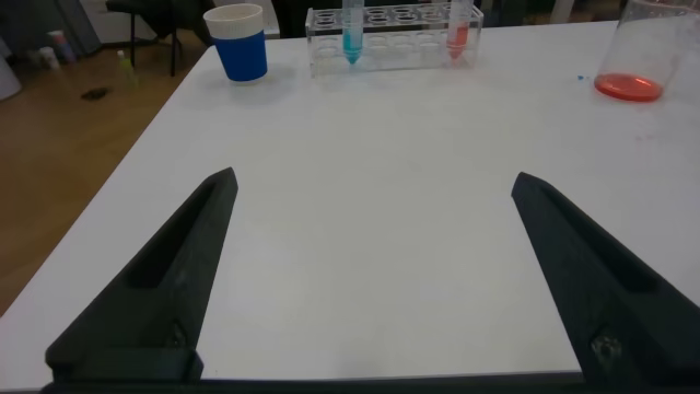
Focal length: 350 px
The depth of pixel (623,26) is 38.8 centimetres.
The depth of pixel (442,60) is 50.8 centimetres.
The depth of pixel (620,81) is 41.0 centimetres.
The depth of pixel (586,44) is 54.9 centimetres.
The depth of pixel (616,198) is 30.6 centimetres.
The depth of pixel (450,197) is 31.7 centimetres.
